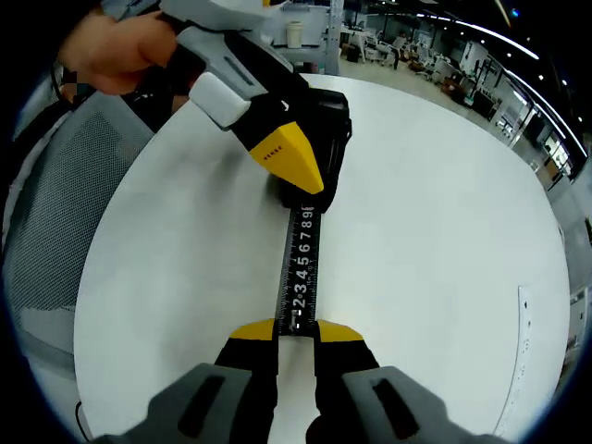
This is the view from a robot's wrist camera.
I'd like to know the distance between the tape measure at [324, 116] and the spot at [302, 273]. Reply in plain English.
Answer:
The actual distance between the tape measure at [324, 116] and the spot at [302, 273] is close to 10.5 centimeters.
From where this photo was taken, how far away is the tape measure at [324, 116]? Reply in plain English.
Answer:
The tape measure at [324, 116] has a depth from the camera of 11.1 centimeters.
Quick one: the spot at [286, 342] or the spot at [300, 228], which is farther out from the camera? Reply in plain English.
Answer:
Between the spot at [300, 228] and the spot at [286, 342], the more distant from the lens is the spot at [300, 228].
Depth reading at the spot at [454, 319]? Reply in plain English.
Answer:
From the lens, the spot at [454, 319] is about 12.1 centimeters away.
What's the camera depth reading for the spot at [302, 273]? Reply in plain English.
Answer:
The distance from the camera to the spot at [302, 273] comes out to 12.9 centimeters.
Please compare the spot at [229, 240] and the spot at [400, 331] and say which is nearer to the camera. Reply in plain English.
Answer:
The nearer to the camera, of the spot at [229, 240] and the spot at [400, 331], is the spot at [400, 331].
